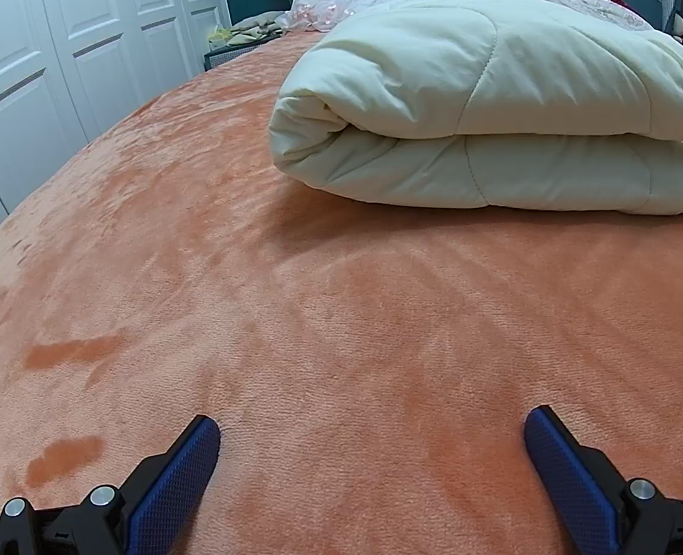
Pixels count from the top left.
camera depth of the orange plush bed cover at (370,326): 0.13 m
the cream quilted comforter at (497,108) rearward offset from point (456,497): 0.06 m
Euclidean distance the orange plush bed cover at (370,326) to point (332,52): 0.13 m
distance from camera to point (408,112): 0.15 m
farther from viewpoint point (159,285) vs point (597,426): point (159,285)
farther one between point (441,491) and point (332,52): point (332,52)
